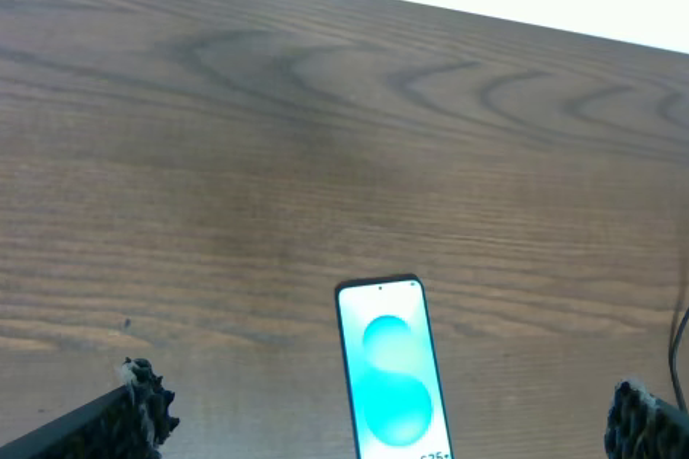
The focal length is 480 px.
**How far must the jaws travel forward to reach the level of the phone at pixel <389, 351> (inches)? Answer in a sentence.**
I'd say 9.2 inches.

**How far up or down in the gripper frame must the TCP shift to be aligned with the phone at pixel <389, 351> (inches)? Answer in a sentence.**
You'd move 6.7 inches down.

